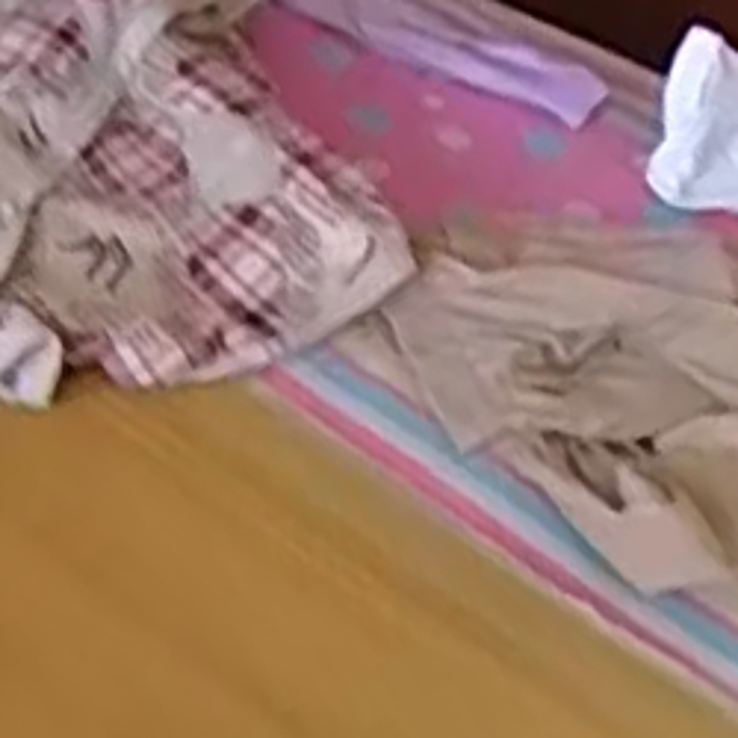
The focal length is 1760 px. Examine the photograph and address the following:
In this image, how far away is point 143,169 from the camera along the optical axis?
5.245 ft

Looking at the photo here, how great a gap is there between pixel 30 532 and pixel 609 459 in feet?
1.600

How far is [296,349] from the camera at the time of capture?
5.093 feet

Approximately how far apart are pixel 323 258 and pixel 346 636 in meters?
0.373

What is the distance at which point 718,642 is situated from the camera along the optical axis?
1422 mm

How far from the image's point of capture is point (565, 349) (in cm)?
160.5

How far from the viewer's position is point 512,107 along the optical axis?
194.7 cm

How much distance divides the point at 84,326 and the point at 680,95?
79.7 centimetres

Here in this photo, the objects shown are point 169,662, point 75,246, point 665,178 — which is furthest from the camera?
point 665,178

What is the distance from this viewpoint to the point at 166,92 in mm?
1634

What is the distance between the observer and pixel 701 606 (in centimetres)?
143.9

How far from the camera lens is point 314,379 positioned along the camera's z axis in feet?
5.039

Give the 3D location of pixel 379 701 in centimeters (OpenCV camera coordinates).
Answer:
(0.6, 24.1, 132.7)

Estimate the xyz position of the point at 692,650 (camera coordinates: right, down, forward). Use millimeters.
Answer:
(245, 213, 1405)

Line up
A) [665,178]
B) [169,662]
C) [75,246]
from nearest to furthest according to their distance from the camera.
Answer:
[169,662] < [75,246] < [665,178]

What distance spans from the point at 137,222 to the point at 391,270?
23.4 centimetres

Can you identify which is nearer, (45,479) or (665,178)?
(45,479)

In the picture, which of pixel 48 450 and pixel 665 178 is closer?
pixel 48 450

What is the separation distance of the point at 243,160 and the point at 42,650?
0.502 meters

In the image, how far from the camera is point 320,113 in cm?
188.8

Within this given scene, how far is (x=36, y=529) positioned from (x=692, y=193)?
0.834 metres

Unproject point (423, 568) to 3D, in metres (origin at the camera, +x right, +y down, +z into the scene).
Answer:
(0.041, 0.153, 1.404)
